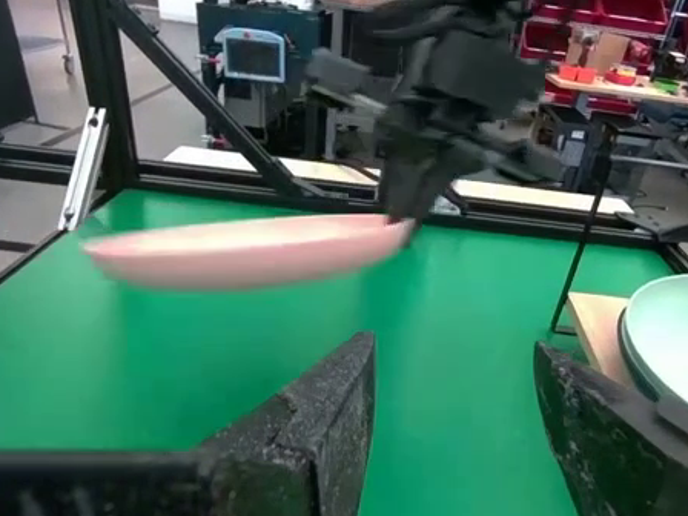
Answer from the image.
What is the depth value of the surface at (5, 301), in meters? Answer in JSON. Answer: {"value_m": 0.451}
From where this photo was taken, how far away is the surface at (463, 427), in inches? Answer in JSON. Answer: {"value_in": 14.0}
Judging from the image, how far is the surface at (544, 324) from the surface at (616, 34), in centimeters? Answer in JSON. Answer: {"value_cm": 279.5}
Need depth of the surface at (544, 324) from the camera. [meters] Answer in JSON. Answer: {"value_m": 0.467}
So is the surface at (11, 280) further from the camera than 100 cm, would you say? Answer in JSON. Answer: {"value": false}
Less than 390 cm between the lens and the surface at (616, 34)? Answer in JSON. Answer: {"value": true}
